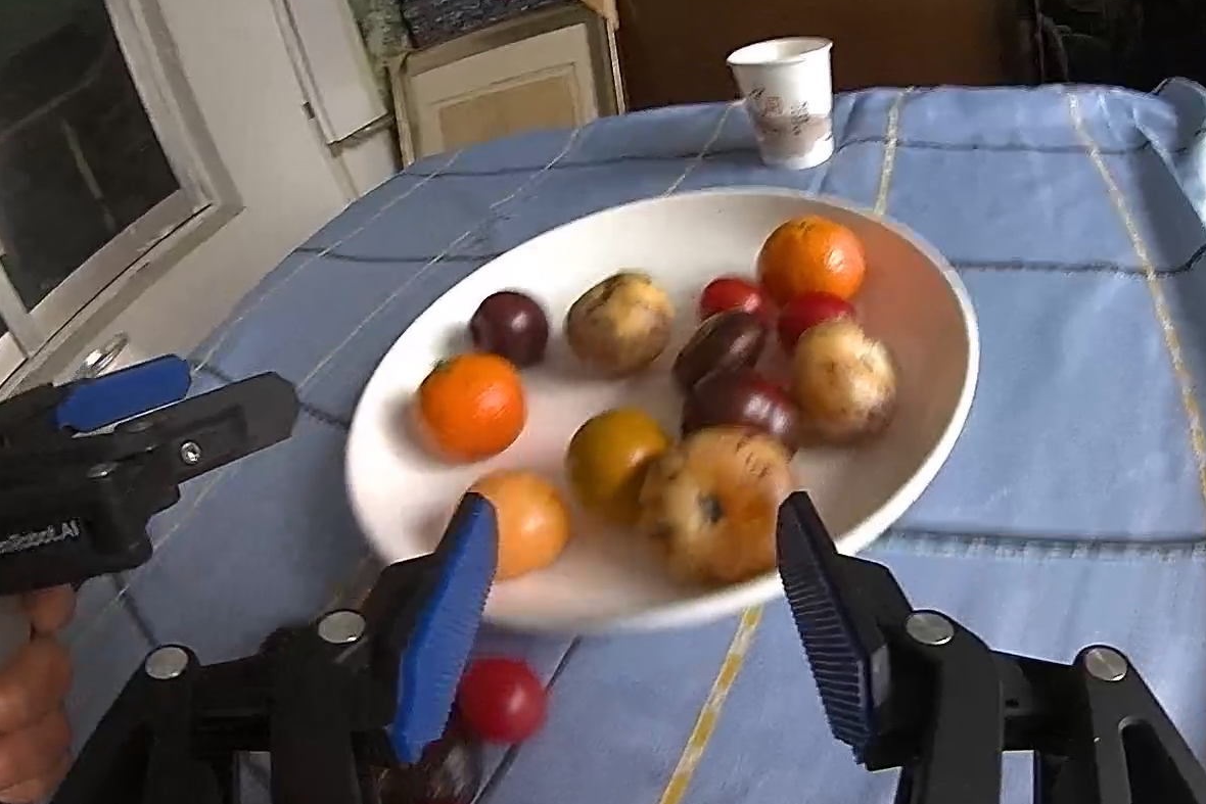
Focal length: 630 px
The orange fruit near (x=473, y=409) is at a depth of 23.9 centimeters.
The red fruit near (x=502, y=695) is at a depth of 15.6 centimeters.
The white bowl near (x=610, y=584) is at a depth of 19.1 centimeters.
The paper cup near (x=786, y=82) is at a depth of 39.4 centimeters.
